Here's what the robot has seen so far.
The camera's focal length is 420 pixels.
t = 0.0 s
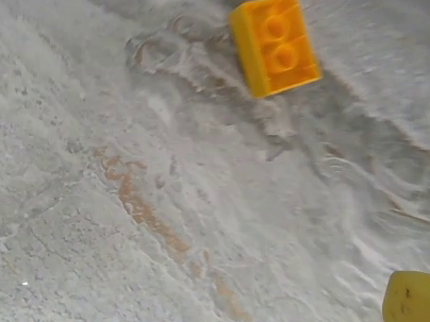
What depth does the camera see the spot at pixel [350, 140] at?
Approximately 0.256 meters.

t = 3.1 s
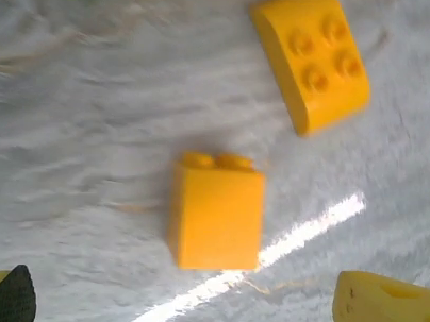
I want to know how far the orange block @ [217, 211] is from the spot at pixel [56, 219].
Approximately 0.070 meters.

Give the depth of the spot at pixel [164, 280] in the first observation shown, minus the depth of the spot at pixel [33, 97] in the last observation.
0.053 meters.

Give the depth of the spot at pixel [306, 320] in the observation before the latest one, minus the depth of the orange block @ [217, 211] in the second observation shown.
0.089 meters.

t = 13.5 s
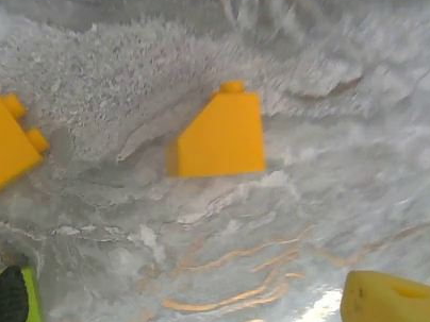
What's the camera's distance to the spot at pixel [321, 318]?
Approximately 0.188 meters.

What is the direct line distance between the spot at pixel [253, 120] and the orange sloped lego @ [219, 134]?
Approximately 0.014 meters.

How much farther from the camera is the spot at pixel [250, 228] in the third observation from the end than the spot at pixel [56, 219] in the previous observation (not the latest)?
0.061 meters.

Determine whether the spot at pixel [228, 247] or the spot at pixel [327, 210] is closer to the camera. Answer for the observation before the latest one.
The spot at pixel [228, 247].

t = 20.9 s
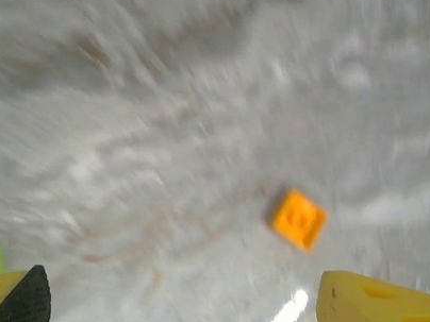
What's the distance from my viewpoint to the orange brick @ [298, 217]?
Approximately 0.312 meters.

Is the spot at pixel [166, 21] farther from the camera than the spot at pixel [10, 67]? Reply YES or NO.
YES.

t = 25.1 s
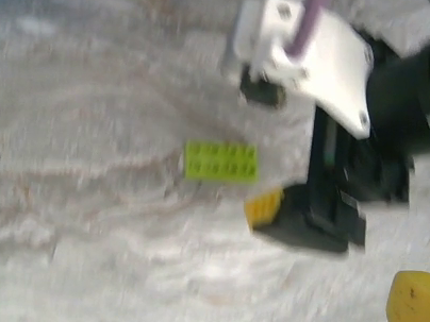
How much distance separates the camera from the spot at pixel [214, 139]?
Approximately 0.371 meters.

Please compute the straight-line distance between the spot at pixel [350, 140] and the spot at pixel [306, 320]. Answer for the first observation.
Approximately 0.107 meters.

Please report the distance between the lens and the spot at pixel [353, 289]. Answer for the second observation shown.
Approximately 0.087 meters.

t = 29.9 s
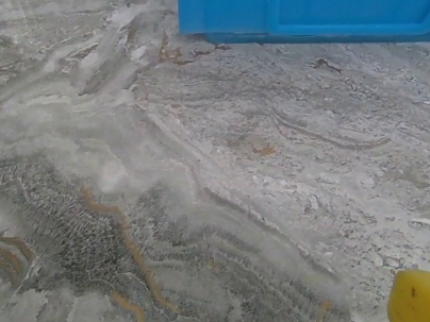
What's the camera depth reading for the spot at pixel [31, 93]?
Approximately 0.198 meters.

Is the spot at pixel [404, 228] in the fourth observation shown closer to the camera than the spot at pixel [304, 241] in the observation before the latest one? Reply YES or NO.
NO.

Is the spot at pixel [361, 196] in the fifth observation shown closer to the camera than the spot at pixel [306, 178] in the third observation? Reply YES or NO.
NO.

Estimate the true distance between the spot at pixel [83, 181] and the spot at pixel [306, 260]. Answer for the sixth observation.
Approximately 0.094 meters.

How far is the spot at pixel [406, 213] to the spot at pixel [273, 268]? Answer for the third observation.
Approximately 0.069 meters.

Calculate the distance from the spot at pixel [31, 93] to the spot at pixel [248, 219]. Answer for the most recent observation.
Approximately 0.122 meters.

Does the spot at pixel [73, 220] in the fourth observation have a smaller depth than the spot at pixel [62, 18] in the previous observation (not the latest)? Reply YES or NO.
YES.

